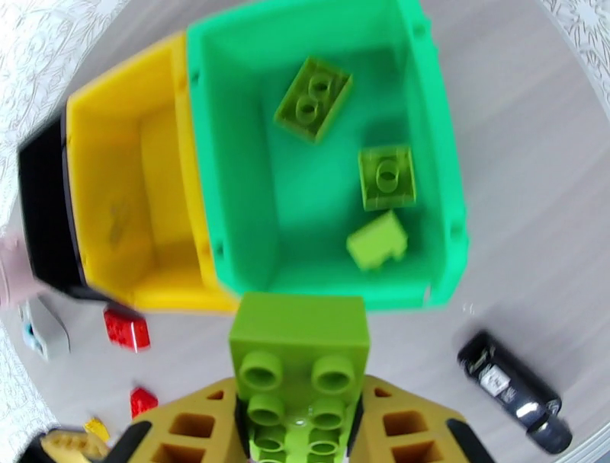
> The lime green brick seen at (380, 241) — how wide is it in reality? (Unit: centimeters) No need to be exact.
Somewhere near 3 cm.
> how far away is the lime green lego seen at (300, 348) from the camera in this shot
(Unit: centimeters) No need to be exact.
I'd say 6 cm.
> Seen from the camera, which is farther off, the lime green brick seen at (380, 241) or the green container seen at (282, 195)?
The green container.
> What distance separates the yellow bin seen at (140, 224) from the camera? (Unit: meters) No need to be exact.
0.24 m, roughly.
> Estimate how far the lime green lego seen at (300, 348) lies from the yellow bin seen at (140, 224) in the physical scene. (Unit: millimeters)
Around 229 mm.
